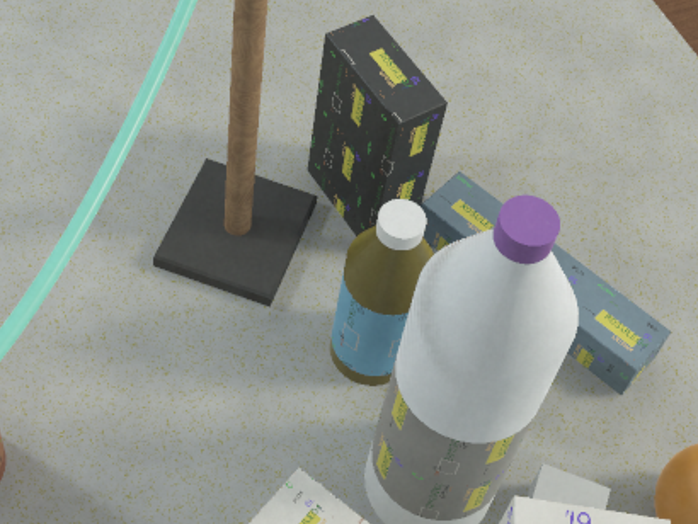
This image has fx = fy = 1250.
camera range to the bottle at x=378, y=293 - 79.8 centimetres
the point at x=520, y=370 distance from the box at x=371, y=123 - 27.3 centimetres
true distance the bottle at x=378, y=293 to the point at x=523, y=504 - 17.8 centimetres
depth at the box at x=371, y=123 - 85.8 centimetres
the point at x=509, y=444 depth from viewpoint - 72.6 centimetres
